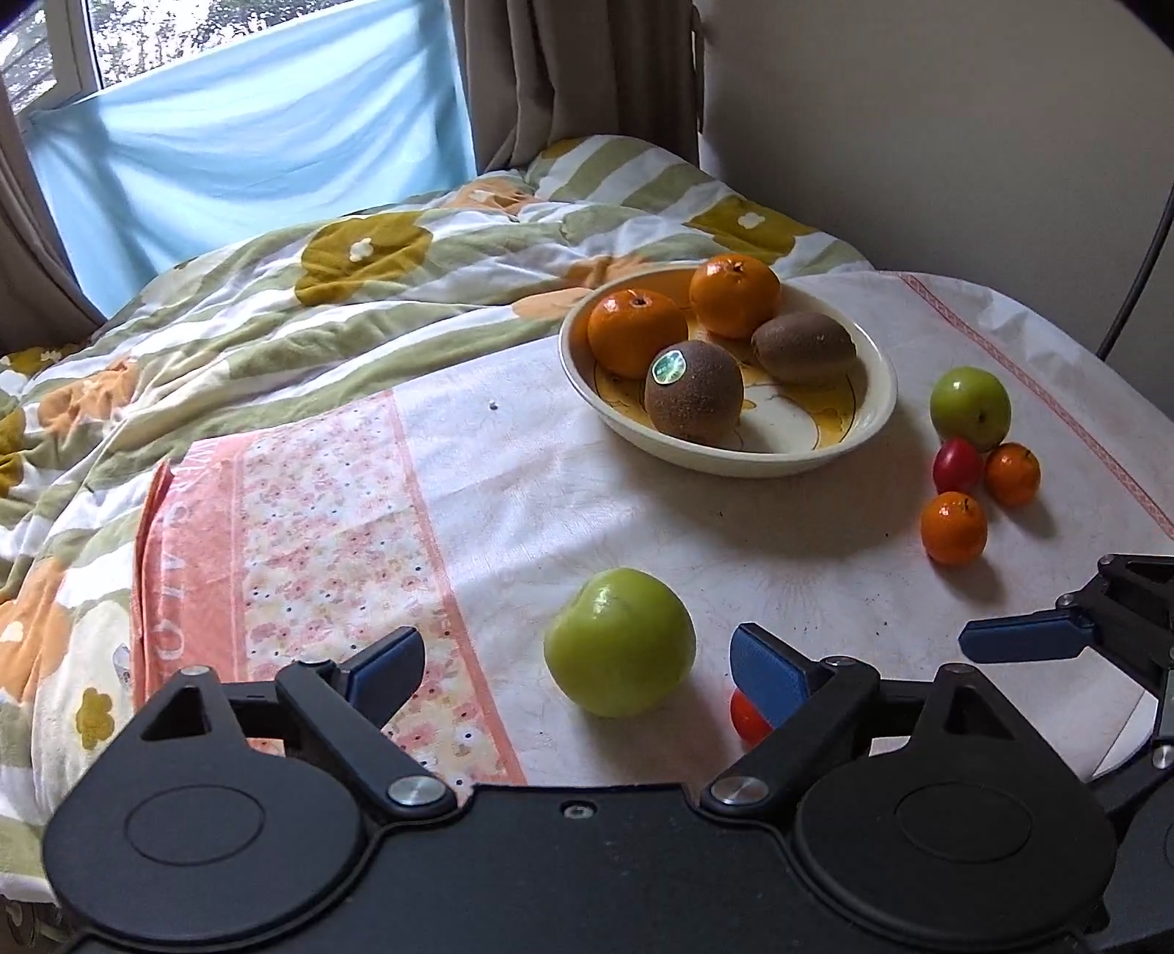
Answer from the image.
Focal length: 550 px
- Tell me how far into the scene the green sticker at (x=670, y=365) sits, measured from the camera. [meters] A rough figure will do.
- 0.27m
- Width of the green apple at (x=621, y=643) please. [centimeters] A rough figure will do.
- 5cm
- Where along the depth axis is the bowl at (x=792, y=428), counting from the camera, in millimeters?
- 290mm
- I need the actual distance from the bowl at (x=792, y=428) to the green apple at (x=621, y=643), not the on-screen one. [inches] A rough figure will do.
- 7in
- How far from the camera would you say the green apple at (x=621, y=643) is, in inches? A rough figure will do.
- 7in
